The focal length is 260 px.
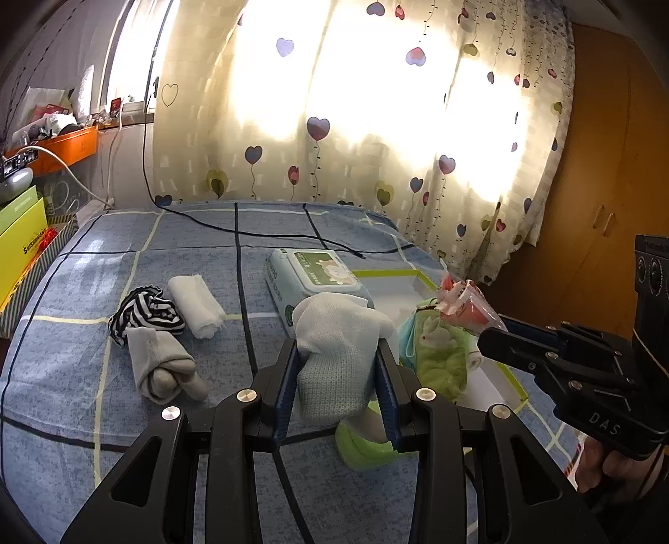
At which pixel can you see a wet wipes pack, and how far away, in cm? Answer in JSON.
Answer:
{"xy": [314, 280], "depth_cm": 27.0}

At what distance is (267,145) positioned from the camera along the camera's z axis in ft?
1.73

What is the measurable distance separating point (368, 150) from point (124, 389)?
70.1 cm

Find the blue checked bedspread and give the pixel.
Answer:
(84, 419)

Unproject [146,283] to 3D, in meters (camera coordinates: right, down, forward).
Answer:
(-0.254, 0.004, 0.286)

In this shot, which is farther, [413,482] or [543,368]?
[413,482]

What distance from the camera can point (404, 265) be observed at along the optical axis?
0.50 metres

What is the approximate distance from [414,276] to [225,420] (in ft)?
1.33

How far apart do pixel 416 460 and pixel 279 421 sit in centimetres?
19.7

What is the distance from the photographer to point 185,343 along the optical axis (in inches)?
9.36

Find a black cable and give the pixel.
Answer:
[259,235]

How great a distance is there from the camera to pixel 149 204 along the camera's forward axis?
1.618ft

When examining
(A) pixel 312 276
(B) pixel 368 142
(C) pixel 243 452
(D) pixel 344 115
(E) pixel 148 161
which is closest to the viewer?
(C) pixel 243 452

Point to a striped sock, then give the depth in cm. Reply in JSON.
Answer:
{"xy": [146, 312], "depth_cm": 19.5}

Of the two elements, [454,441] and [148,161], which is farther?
[148,161]

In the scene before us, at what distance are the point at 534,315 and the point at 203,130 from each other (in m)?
1.26

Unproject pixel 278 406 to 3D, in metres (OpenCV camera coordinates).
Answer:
(-0.017, 0.040, 0.074)

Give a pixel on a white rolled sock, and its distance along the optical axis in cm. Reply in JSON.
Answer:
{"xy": [197, 306], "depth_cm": 25.7}

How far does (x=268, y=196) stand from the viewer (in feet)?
1.97

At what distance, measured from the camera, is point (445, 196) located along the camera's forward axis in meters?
0.79

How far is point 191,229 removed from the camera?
42.4cm

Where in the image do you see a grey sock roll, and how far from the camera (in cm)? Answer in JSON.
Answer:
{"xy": [161, 364], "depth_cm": 17.1}

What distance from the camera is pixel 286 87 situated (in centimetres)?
47.2
